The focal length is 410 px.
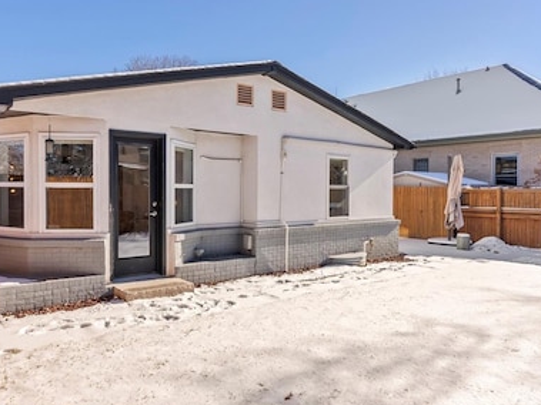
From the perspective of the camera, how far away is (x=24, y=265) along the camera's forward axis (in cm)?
611

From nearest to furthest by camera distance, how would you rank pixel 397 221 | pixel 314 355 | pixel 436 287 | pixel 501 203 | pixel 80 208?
pixel 314 355 < pixel 80 208 < pixel 436 287 < pixel 397 221 < pixel 501 203

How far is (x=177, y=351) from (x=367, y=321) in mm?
2627

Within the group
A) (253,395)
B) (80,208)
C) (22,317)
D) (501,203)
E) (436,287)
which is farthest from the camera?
(501,203)

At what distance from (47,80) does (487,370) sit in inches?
256

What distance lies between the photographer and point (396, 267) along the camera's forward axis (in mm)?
10011

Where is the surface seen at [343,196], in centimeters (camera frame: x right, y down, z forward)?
(176, -16, 1048)

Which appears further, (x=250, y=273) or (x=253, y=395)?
(x=250, y=273)

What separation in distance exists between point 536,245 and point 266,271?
30.0 ft

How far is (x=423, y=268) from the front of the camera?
9893 millimetres

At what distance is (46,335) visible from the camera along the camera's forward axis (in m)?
4.76

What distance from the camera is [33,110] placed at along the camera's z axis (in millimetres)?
5784

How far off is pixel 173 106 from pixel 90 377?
4.93 meters

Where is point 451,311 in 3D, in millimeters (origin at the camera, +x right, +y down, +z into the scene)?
(2586, 1577, 6202)

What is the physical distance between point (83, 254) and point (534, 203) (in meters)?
12.9

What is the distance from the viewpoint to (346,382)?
3769 mm

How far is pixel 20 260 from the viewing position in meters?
6.13

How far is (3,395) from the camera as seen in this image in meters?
3.30

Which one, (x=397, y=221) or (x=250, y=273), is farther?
(x=397, y=221)

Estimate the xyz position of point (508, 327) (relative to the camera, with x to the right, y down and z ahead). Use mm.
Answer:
(2995, 1586, 5510)

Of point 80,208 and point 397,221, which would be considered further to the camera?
point 397,221

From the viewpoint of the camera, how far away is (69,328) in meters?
5.03

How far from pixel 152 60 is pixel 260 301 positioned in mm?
27743
